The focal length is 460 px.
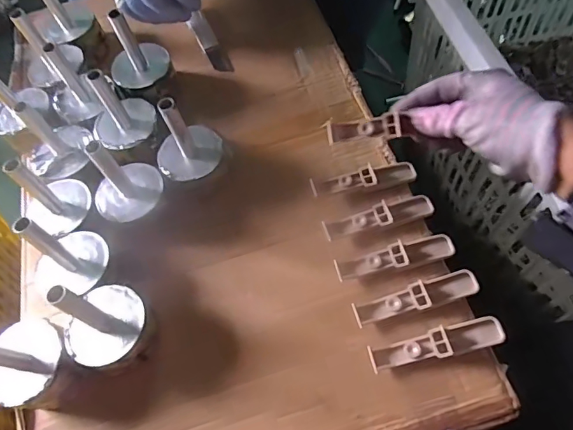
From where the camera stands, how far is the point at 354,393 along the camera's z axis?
33.7cm

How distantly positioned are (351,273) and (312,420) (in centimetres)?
11.9

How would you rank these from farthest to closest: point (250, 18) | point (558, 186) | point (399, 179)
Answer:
point (250, 18) → point (399, 179) → point (558, 186)

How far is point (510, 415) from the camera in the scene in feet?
1.062

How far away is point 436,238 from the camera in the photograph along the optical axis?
0.388 metres

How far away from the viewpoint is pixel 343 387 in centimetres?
34.1

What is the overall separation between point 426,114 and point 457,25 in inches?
7.39

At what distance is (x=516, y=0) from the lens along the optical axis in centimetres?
75.3

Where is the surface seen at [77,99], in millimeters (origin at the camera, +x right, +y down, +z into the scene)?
(-212, -117, 462)

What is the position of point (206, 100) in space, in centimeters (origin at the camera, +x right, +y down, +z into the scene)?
(-8.6, -12.4, 49.2)

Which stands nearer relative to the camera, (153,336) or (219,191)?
(153,336)

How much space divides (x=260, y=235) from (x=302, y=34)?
25.9 cm

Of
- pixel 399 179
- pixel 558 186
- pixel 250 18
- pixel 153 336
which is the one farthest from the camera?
pixel 250 18

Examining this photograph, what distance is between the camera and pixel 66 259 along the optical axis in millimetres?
360

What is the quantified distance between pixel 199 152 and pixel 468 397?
0.304 meters

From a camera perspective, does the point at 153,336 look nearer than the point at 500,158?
No

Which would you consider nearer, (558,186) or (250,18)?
(558,186)

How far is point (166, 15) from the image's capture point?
0.495 m

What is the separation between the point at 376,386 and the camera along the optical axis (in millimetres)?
337

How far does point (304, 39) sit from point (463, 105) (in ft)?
0.799

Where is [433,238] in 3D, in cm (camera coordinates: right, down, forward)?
(12.5, 2.0, 38.8)

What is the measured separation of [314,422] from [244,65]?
1.246 feet

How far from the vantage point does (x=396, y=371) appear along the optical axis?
13.43 inches
